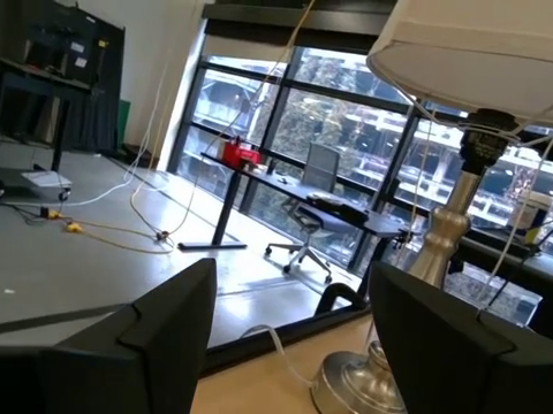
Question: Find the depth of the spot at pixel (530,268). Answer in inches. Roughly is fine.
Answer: Around 41 inches

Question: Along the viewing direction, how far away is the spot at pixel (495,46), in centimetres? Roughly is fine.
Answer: Around 25 centimetres

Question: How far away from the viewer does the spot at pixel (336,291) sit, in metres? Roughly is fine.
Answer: Around 0.72 metres

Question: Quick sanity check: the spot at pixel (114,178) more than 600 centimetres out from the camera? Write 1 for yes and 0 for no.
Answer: 0

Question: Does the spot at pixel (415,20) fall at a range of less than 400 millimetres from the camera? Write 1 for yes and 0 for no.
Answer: 1

